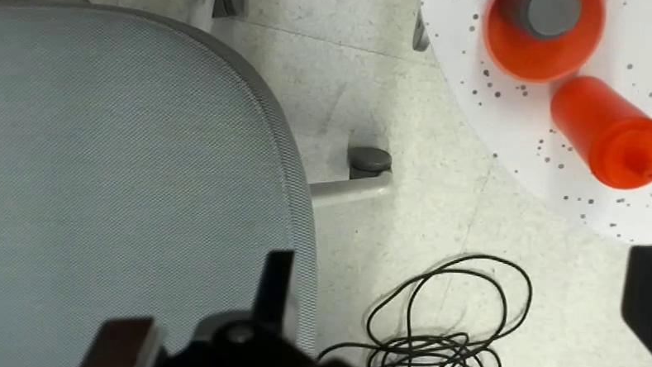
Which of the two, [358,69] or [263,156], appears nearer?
[263,156]

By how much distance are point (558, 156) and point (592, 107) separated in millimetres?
66

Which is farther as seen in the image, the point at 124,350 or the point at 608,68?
the point at 608,68

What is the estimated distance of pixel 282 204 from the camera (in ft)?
1.616

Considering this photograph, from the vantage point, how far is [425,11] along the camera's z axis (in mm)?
333

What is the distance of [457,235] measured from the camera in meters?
1.028

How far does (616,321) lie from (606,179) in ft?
3.122

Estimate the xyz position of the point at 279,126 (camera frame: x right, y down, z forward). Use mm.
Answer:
(-37, -46, 501)

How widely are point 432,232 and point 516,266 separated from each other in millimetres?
163

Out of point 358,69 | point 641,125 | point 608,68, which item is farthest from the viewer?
point 358,69

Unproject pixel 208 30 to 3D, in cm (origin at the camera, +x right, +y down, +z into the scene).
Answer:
(-15.2, -20.0, 80.9)

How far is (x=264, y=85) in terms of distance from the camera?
0.498 metres

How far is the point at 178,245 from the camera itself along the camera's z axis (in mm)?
504

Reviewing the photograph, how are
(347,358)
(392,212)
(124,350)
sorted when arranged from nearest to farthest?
(124,350), (392,212), (347,358)

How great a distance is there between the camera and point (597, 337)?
43.12 inches

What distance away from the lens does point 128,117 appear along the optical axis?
0.472 metres

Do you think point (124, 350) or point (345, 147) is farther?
point (345, 147)

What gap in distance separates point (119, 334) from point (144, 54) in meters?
0.381

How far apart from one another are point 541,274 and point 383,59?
1.566 ft

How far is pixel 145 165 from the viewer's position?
484 mm

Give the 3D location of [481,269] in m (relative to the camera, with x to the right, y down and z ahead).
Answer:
(0.273, 0.152, 1.047)

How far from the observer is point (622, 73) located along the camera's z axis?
33.5cm

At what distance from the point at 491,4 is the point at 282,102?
67.5cm
